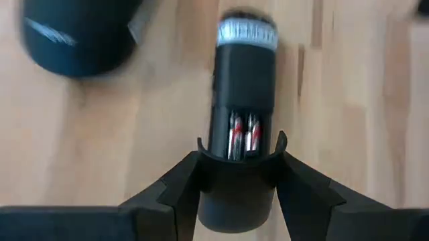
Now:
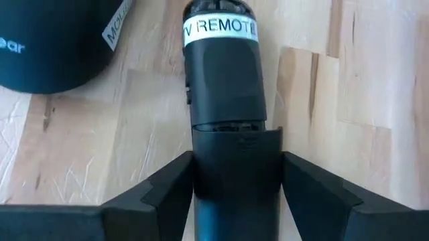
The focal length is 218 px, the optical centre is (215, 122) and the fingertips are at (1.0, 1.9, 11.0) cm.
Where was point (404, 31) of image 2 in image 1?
[375, 27]
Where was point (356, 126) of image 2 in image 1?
[337, 105]
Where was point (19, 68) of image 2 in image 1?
[71, 58]
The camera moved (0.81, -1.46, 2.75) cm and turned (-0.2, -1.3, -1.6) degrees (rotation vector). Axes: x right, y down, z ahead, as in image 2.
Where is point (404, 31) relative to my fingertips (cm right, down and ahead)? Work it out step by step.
Same point in image 1: (375, 27)
Lens distortion: small
With the camera's turn undone = (375, 27) rotated by (0.2, 1.3, 1.6) degrees = (386, 29)
Parallax in x = 386 - 404 = -18 px
Pixels from centre = 386 - 215 = 171 px
Depth = (focal length * move right - pixels from centre * move ahead) / parallax = (218 * 0.81 - 171 * 2.75) / (-18) = (176.58 - 470.25) / (-18) = -293.67 / (-18) = 16.3 cm
Right of the camera ~ 14.3 cm
Down from the camera ~ -6.9 cm
From the fingertips = (right, down, depth) - fingertips = (14.3, -6.9, 16.3) - (1.0, 1.9, 11.0) = (13.3, -8.8, 5.3) cm
Between the fingers? no
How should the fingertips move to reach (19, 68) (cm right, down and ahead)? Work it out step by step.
Same point in image 1: (71, 58)
Lens distortion: small
With the camera's turn undone = (71, 58) rotated by (0.2, 1.3, 1.6) degrees = (80, 54)
Parallax in x = 80 - 19 = 61 px
Pixels from centre = 80 - 215 = -135 px
Depth = (focal length * move right - pixels from centre * move ahead) / parallax = (218 * 0.81 - (-135) * 2.75) / 61 = (176.58 - (-371.25)) / 61 = 547.83 / 61 = 9.0 cm
Right of the camera = (x - centre x) * depth / focal length = (19 - 215) * 9.0 / 218 = -8.1 cm
Down from the camera = (y - centre y) * depth / focal length = (68 - 122) * 9.0 / 218 = -2.2 cm
From the fingertips = (right, down, depth) - fingertips = (-8.1, -2.2, 9.0) - (1.0, 1.9, 11.0) = (-9.1, -4.1, -2.0) cm
Between the fingers? no
